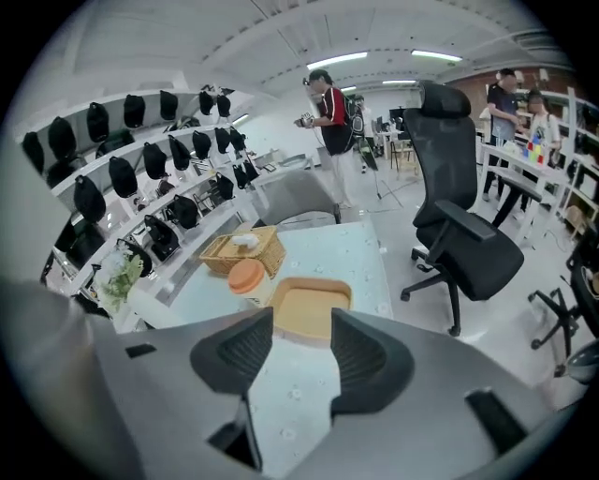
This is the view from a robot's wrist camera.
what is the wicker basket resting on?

the wicker basket is on the light-colored table.

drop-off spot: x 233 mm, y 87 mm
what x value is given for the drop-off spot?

the x value for the drop-off spot is 233 mm.

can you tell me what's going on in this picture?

it's a fisheye view from a gripper over a pale table with a basket, a cup and a tray, in a bright room with office chairs, shelves of black bags and a few people in the background.

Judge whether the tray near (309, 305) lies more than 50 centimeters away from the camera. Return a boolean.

false

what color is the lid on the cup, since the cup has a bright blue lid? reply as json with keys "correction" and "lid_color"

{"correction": "the lid isn't blue", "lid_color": "orange"}

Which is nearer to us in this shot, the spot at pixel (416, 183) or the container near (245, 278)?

the container near (245, 278)

